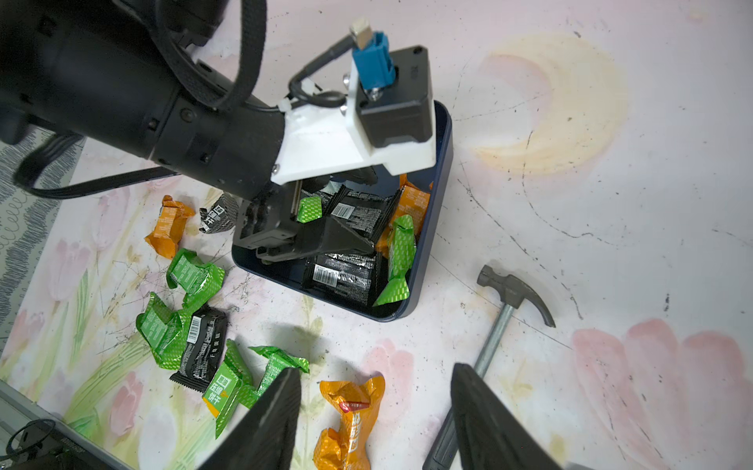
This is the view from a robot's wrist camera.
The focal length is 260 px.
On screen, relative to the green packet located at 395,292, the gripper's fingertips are lower.
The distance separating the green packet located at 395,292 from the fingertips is 10.8 cm.
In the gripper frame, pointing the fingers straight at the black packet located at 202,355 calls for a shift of 19.2 cm to the left and 16.0 cm down.
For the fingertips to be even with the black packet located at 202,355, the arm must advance 14.2 cm.
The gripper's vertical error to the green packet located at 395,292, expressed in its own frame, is 4.2 cm down.
